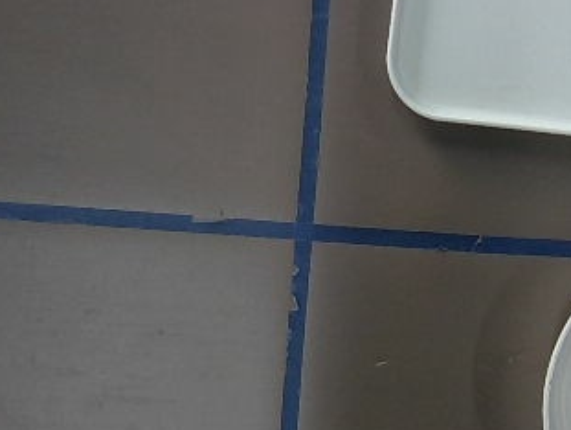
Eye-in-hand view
What is the depth value of the surface at x=281, y=48? No need to be exact. Answer: 19 inches
What distance separates the surface at x=281, y=48 from the surface at x=351, y=190? No need to be exact. Answer: 3 inches
Distance from the surface at x=503, y=337 to the surface at x=256, y=250? No need to be exact. Answer: 6 inches
What's the distance to the surface at x=456, y=201 from the camera position? No need to be exact. Answer: 19 inches
How far from the camera would you say the surface at x=351, y=190 is? No need to be exact. Answer: 19 inches
i need the depth for the surface at x=503, y=337
No need to be exact. Answer: 19 inches
Give the depth of the surface at x=6, y=250 relative to the camera. No need to be exact. Answer: 19 inches
In the actual world, the surface at x=6, y=250 is how far from the surface at x=384, y=311? No need to be exact. Answer: 9 inches
